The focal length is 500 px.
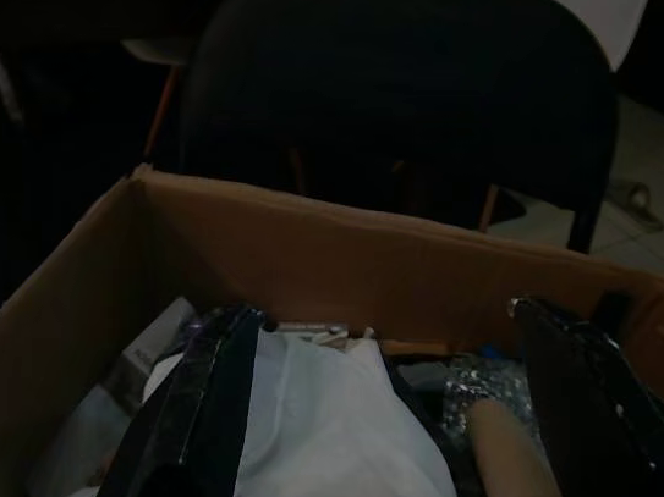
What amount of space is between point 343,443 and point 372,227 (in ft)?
0.579

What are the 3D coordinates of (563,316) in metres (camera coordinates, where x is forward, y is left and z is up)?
(0.093, -0.043, -0.013)

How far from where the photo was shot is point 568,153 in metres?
0.488

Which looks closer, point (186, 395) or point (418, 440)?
point (186, 395)

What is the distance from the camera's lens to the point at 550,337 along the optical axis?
0.092 metres

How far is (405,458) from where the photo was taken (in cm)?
27.2

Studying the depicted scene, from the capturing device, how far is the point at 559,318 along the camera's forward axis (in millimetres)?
93

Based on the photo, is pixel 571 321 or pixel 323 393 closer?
pixel 571 321

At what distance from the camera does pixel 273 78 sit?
19.36 inches

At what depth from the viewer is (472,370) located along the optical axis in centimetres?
37.0

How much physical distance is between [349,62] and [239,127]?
0.127 m

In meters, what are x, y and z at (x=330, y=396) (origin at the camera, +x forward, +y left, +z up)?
(0.307, 0.000, -0.090)

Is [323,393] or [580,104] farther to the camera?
[580,104]

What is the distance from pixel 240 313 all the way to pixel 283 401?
0.214 m

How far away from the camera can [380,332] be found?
0.446m

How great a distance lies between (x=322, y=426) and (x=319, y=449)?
20 mm

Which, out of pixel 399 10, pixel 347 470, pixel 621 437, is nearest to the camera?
pixel 621 437

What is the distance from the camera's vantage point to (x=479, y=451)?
0.981 feet

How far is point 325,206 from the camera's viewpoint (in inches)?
15.99

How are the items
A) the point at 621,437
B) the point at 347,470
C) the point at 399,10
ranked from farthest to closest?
the point at 399,10 > the point at 347,470 > the point at 621,437

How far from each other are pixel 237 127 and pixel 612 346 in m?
0.469

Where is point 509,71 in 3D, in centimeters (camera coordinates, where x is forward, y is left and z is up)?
(47.5, -17.1, 17.1)
